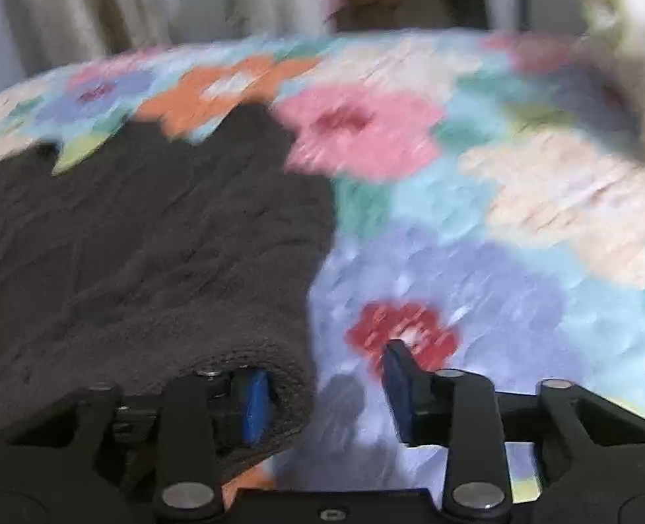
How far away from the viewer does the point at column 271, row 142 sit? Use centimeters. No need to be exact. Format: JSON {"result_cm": 31}
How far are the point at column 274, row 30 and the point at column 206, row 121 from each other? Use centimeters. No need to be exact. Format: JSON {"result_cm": 51}
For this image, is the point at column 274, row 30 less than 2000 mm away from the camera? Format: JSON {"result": true}
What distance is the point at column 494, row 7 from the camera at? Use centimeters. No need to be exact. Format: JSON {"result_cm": 79}
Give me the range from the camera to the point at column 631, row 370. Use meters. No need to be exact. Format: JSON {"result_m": 0.17}
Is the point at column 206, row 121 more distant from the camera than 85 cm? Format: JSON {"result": false}
